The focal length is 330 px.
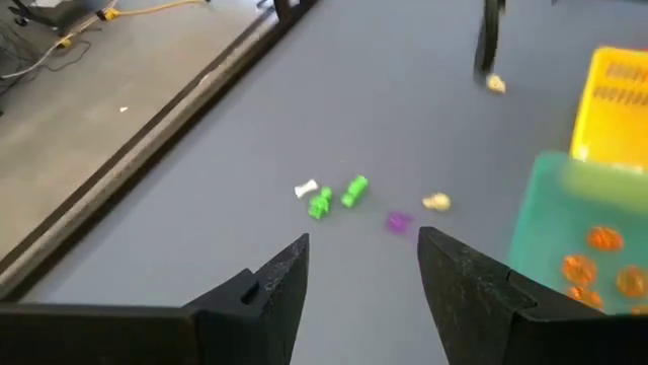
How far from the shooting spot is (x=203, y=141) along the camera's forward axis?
0.439 meters

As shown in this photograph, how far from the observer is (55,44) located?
98.32 inches

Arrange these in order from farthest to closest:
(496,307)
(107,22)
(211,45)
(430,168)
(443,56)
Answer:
(107,22), (211,45), (443,56), (430,168), (496,307)

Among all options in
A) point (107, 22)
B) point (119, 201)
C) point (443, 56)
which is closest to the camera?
point (119, 201)

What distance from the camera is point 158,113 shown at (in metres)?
1.846

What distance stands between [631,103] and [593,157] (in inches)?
2.92

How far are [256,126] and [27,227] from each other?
70.27 inches

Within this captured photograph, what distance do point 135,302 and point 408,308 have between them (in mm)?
273

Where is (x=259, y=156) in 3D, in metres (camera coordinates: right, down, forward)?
(-0.083, -0.036, 0.407)

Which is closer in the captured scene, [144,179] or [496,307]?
[496,307]

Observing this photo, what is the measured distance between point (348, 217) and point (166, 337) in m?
0.311

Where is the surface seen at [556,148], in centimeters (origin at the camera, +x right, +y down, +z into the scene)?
(24.5, -4.0, 34.6)

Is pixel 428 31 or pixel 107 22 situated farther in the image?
pixel 107 22

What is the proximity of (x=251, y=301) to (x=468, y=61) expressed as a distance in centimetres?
46.5

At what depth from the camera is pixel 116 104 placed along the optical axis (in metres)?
1.960

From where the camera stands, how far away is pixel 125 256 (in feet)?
1.197

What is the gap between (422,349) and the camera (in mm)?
270

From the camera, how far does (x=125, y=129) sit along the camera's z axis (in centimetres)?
182.4

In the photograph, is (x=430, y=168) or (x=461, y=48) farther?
(x=461, y=48)

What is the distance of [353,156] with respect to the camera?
384mm

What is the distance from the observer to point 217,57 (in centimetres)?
202.4

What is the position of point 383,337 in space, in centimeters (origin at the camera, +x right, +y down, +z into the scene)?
(4.8, 12.9, 28.0)

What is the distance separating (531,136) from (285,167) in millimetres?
280
